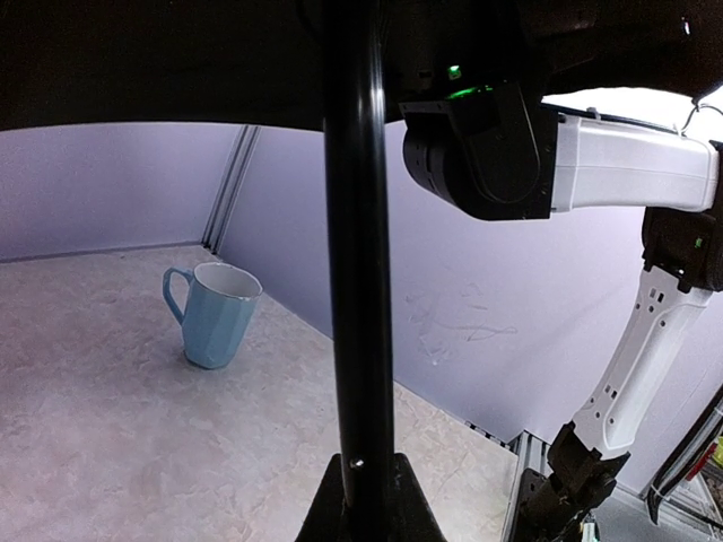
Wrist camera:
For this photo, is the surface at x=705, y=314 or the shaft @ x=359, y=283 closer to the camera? the shaft @ x=359, y=283
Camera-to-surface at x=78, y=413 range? 29.3 centimetres
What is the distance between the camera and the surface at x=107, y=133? 50.7 centimetres
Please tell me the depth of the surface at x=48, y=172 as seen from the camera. 44.3 centimetres
